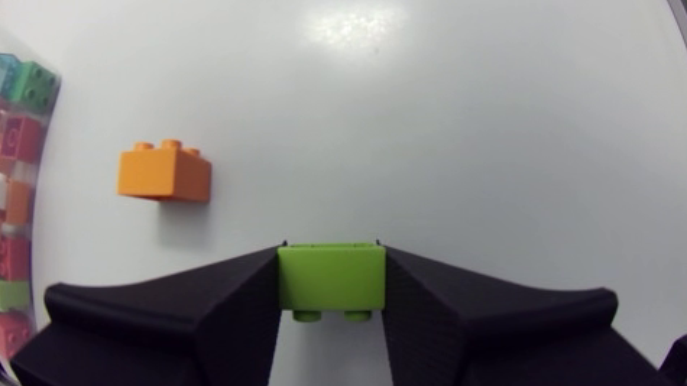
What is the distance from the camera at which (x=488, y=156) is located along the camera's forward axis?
0.440 ft

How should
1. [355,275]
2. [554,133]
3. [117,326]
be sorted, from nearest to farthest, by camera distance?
[117,326], [355,275], [554,133]

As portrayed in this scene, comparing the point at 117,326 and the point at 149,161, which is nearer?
the point at 117,326

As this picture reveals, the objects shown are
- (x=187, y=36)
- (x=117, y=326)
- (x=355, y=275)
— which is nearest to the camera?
(x=117, y=326)

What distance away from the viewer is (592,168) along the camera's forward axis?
0.419 feet

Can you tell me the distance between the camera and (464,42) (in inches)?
5.54

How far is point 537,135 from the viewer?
0.133 m

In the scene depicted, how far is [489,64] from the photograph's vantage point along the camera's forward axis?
0.138 metres

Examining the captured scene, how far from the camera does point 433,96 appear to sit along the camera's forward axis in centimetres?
13.9

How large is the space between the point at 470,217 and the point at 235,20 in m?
0.156

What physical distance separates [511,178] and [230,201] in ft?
0.415

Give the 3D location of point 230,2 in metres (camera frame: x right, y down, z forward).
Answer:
(-0.064, -0.109, 0.157)

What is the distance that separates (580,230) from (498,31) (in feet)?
0.351

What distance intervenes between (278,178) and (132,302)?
0.336 feet

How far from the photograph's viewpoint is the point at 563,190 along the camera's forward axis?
0.422 feet

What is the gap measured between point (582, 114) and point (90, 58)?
0.308 metres

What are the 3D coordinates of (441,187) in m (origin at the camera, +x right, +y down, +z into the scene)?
(0.042, -0.002, 0.135)

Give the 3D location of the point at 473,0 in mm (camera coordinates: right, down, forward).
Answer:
(71, -100, 143)

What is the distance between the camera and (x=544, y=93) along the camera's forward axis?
0.440 feet

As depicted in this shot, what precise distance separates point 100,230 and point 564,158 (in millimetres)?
248

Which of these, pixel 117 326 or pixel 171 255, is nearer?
pixel 117 326

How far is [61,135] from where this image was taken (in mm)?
162
